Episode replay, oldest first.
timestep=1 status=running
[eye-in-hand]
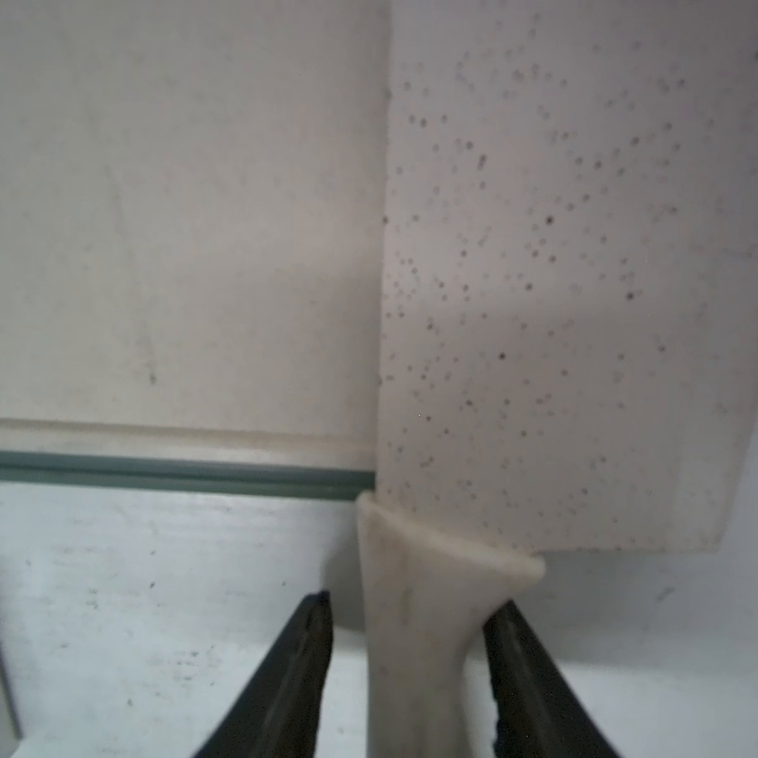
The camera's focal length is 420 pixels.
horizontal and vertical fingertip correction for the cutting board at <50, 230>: 0.064 metres left; 0.076 metres up
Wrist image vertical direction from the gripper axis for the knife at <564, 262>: Up
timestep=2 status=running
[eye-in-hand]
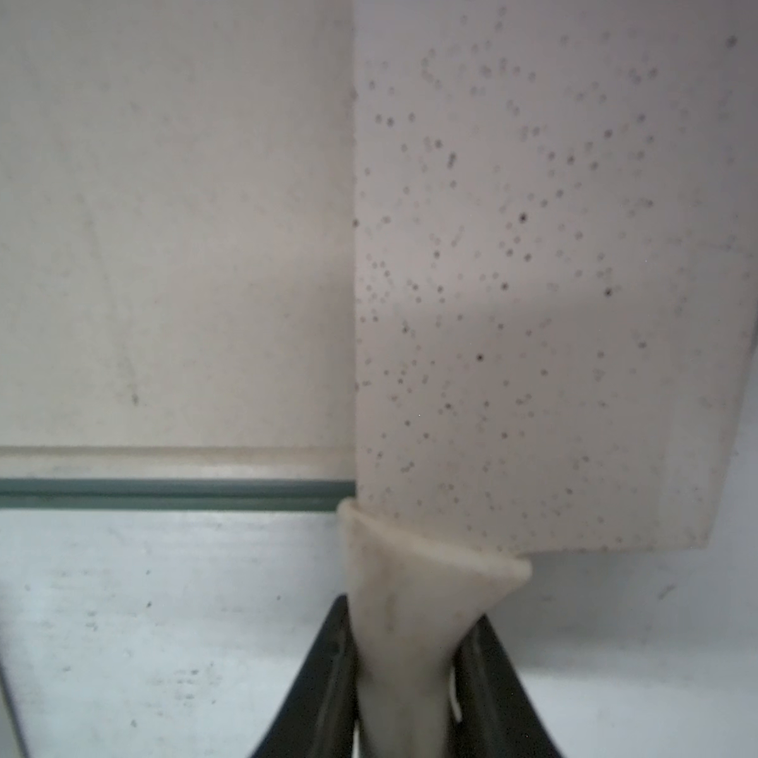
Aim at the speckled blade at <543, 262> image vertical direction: Up
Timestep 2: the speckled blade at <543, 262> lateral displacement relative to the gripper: 0.025 metres right
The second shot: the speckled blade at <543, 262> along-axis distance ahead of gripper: 0.011 metres
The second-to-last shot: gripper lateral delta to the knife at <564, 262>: 0.028 metres right
